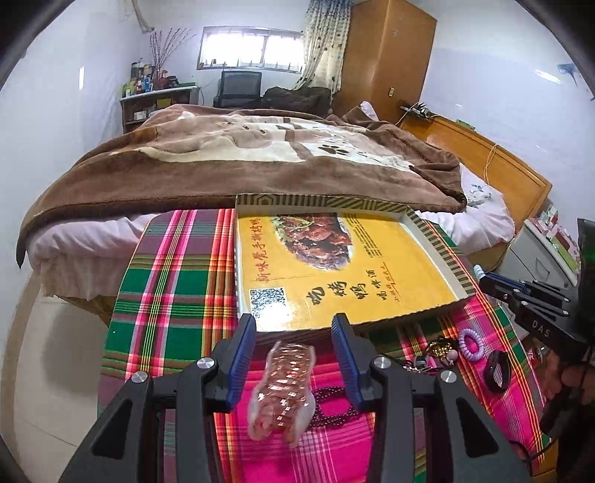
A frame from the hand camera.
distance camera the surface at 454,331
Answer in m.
Maybe 0.245 meters.
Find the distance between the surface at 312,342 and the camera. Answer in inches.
Roughly 8.3 inches.
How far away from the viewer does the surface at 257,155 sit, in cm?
67.6 centimeters.
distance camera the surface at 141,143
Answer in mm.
The depth is 559 millimeters.
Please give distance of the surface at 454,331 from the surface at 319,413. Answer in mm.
Looks like 215 millimeters.
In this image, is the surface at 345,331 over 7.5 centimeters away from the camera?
Yes
